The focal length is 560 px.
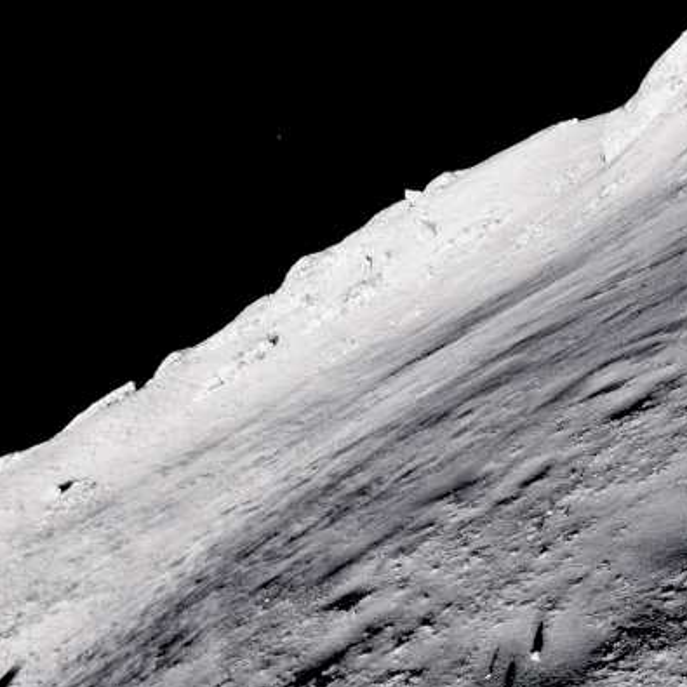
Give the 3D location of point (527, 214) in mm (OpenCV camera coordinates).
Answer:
(19483, -13264, 57616)

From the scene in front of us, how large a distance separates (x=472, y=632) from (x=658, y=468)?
2.06 m

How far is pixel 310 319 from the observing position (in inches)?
2920

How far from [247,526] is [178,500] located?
23.4 m

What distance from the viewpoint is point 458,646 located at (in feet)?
11.8

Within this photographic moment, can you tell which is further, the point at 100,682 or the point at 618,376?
the point at 100,682

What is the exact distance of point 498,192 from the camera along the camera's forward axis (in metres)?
67.5

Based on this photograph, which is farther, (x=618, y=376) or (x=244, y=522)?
(x=244, y=522)

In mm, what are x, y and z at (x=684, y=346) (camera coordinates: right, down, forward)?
(4322, 46, 6625)

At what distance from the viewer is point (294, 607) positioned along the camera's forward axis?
624cm

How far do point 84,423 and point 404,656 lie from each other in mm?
85726

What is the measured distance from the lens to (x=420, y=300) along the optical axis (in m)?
58.6

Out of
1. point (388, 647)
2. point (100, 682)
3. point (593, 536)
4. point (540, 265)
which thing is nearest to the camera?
point (593, 536)

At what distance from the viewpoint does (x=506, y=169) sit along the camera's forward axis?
235ft

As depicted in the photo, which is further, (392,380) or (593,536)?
(392,380)

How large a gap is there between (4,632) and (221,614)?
34.7 meters

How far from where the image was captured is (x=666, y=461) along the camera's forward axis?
14.1ft

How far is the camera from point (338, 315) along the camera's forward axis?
6918 centimetres

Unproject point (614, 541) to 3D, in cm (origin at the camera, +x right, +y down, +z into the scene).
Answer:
(193, 141, 366)

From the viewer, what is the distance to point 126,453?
219 ft

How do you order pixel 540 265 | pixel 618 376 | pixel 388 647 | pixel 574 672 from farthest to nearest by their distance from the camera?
pixel 540 265 → pixel 618 376 → pixel 388 647 → pixel 574 672

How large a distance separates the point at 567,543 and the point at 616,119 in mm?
63459

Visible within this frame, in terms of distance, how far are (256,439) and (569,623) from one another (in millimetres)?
40836
